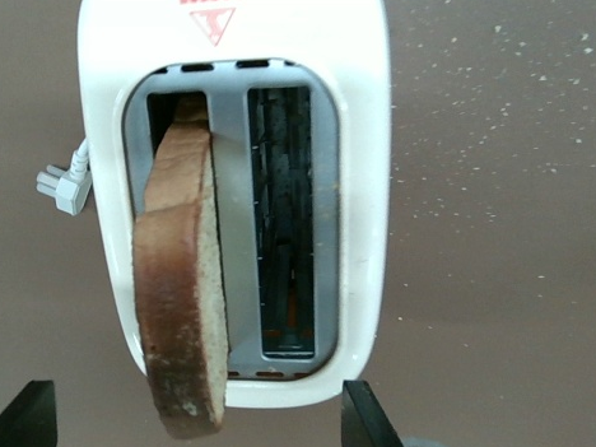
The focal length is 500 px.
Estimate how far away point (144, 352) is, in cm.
14.9
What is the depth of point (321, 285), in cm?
21.8
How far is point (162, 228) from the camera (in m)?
0.15
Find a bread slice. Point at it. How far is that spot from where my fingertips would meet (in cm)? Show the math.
Where the fingertips would meet: at (200, 392), depth ≈ 16.4 cm
Bread slice: at (177, 251), depth ≈ 14.8 cm
Forward = object depth - fingertip depth = 14.8 - 16.4 = -1.6 cm
Right of the fingertips ≈ -0.6 cm
Down from the fingertips ≈ -4.9 cm
Total distance = √(forward² + right² + down²) = √((-1.6)² + (-0.6)² + (-4.9)²) = 5.2 cm
